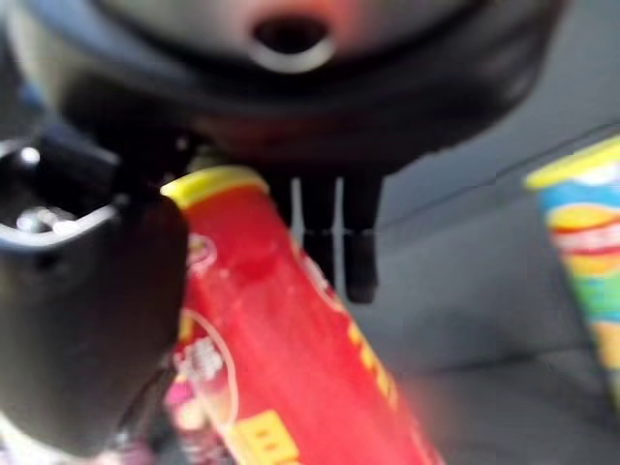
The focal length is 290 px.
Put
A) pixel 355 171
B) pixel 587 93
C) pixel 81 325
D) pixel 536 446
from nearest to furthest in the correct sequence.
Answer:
1. pixel 81 325
2. pixel 355 171
3. pixel 536 446
4. pixel 587 93

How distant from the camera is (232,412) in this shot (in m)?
0.082

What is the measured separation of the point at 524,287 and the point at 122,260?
1.236 ft

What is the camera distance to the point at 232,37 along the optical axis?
44 millimetres

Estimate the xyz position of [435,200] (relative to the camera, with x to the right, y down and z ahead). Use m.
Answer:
(0.150, -0.050, 0.346)

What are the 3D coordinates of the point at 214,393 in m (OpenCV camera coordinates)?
(-0.027, 0.043, 0.083)

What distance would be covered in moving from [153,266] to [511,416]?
306 millimetres

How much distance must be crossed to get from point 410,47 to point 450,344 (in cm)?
38.7

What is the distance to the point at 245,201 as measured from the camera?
0.091m

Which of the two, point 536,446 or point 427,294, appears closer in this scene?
point 536,446

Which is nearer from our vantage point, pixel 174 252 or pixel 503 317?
pixel 174 252

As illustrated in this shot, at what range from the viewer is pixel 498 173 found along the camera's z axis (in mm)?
312

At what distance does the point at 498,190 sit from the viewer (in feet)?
1.031

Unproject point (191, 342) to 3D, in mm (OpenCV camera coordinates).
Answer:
(-34, 29, 84)

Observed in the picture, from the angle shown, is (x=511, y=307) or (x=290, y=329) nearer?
(x=290, y=329)

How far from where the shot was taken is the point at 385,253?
0.386m

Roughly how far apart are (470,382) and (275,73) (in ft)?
1.202

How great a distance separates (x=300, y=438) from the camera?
0.081m

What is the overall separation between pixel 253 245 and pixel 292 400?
0.150 ft

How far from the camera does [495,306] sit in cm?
33.3

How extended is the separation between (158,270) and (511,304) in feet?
1.222

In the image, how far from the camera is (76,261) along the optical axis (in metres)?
0.051

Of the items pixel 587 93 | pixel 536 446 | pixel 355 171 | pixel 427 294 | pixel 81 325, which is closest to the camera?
pixel 81 325
